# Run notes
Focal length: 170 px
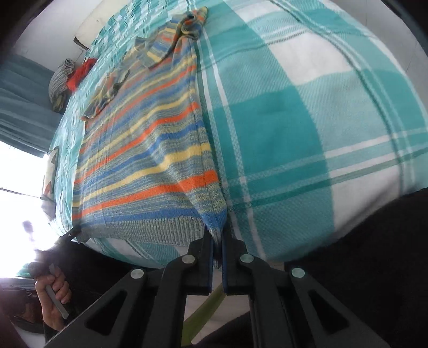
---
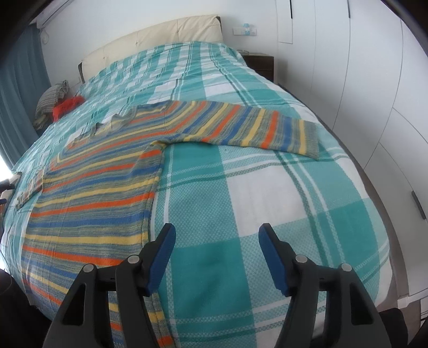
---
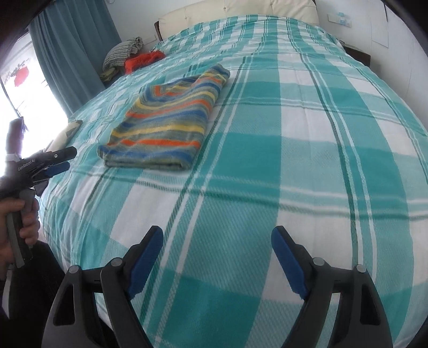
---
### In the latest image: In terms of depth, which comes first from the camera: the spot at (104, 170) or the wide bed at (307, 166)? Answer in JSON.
{"value": "wide bed at (307, 166)"}

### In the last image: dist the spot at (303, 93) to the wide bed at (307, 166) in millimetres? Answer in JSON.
{"value_mm": 164}

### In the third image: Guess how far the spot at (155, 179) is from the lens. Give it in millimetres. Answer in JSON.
{"value_mm": 186}

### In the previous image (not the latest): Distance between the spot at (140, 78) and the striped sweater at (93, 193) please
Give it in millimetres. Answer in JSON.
{"value_mm": 1038}

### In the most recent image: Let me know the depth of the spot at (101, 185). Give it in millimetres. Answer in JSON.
{"value_mm": 215}

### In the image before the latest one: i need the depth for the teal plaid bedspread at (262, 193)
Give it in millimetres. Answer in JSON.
{"value_mm": 181}

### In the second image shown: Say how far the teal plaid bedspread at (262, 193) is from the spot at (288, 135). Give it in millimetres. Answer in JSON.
{"value_mm": 121}

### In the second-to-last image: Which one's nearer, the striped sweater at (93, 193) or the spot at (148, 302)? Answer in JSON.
{"value": "spot at (148, 302)"}

